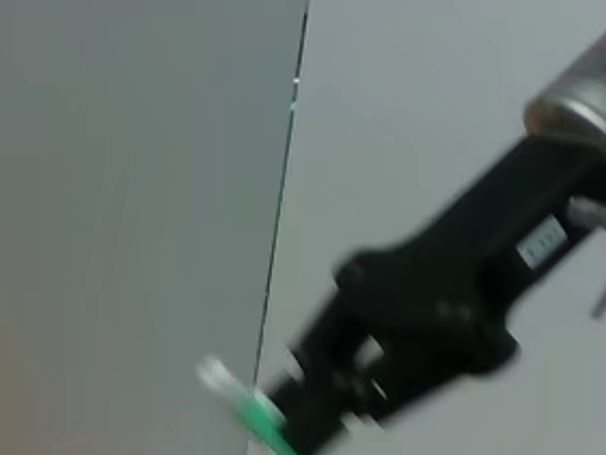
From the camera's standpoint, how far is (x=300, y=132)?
103.5 centimetres

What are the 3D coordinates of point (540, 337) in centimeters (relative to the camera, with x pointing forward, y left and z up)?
(96.5, -16.9, -7.9)

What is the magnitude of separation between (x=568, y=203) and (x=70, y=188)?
354 millimetres

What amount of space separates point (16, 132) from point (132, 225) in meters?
0.145

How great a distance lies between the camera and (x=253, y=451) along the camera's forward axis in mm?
1045

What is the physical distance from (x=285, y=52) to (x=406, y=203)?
148 millimetres

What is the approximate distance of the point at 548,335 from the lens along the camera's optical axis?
963 millimetres

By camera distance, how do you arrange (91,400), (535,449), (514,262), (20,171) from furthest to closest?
(535,449) > (91,400) > (20,171) > (514,262)

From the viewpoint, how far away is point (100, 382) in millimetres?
824

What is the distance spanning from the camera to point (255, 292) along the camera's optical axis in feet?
3.357

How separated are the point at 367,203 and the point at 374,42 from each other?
0.405 feet

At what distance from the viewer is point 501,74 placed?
3.214 feet

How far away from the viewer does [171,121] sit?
0.864 m

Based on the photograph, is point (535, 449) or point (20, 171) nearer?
point (20, 171)

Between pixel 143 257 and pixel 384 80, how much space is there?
26.3cm

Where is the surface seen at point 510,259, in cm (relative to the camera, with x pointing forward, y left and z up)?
(49.0, -7.5, -1.2)

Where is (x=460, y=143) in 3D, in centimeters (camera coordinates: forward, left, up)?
(98.9, -11.5, 6.2)

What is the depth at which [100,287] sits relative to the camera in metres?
0.809

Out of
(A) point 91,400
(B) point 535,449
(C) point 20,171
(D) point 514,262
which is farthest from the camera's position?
(B) point 535,449

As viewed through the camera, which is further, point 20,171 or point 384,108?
point 384,108

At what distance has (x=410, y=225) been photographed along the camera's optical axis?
1.004 metres

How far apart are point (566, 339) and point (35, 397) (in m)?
0.397
